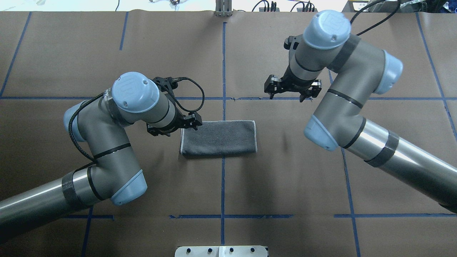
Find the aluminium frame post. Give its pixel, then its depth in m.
(223, 8), 0.991 m
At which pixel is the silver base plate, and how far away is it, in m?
(182, 251), 0.709 m
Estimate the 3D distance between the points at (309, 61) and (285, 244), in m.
0.523
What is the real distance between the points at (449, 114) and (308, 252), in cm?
70.4
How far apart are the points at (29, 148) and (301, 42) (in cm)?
90.2
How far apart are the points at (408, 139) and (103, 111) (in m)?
0.928
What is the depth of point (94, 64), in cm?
94.1
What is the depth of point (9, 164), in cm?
80.1
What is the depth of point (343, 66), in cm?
48.2
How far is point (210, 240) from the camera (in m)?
0.733
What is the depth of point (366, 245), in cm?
73.1
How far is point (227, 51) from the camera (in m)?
0.970
